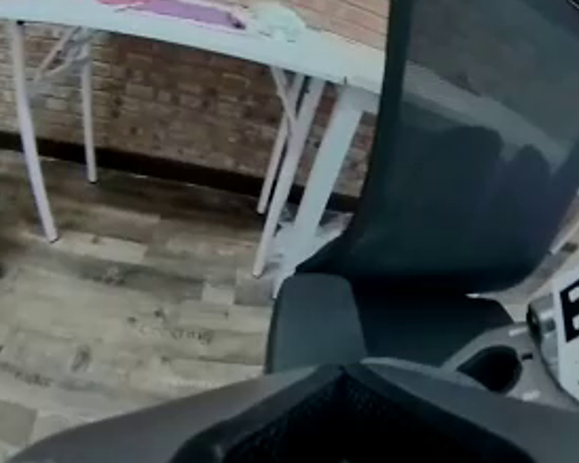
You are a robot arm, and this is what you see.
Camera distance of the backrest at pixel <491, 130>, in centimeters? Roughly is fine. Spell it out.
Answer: Thirty-seven centimetres.
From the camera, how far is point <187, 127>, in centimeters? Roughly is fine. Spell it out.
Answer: One hundred twenty-one centimetres.
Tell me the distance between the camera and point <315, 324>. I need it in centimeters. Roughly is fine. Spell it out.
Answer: Twenty-seven centimetres.
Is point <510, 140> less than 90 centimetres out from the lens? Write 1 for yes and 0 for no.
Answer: 1
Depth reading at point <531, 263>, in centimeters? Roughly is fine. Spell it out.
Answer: Fifty-one centimetres.
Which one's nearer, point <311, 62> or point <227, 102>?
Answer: Point <311, 62>.
